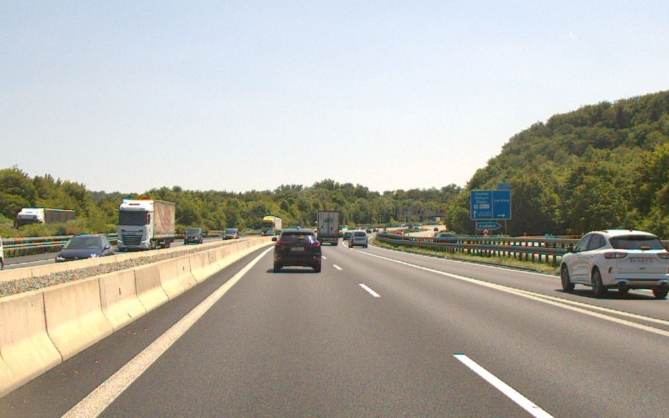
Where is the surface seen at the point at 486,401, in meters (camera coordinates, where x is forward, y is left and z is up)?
(9.68, -1.42, -1.71)

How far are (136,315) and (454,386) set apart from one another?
8.27 metres

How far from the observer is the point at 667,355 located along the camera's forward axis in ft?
44.6

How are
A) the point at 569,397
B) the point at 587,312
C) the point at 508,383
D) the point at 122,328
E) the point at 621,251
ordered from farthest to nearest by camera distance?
the point at 621,251 > the point at 587,312 > the point at 122,328 > the point at 508,383 > the point at 569,397

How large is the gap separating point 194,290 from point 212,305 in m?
5.10

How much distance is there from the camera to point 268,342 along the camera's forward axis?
14.6 metres

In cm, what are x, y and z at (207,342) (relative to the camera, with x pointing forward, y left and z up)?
(1444, 177, -179)

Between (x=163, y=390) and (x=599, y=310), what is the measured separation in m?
13.5

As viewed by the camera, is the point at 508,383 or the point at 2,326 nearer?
the point at 2,326

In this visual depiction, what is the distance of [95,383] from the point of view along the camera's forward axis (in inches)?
409

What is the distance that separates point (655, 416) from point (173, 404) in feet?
13.9

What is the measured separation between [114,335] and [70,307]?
1973 mm

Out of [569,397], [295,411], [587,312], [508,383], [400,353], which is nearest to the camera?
[295,411]

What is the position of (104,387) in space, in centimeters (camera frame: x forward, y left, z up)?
(1019, 228, -169)

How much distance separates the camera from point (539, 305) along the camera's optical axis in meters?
22.6

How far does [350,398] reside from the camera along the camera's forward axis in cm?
966

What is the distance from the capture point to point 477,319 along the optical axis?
61.8 feet

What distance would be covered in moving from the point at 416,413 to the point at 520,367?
3507 millimetres

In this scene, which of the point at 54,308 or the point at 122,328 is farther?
the point at 122,328

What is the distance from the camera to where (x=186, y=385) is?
10.4 metres

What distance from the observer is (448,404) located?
9.33 m

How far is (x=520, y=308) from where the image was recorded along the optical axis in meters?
21.5

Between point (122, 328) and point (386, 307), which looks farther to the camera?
point (386, 307)
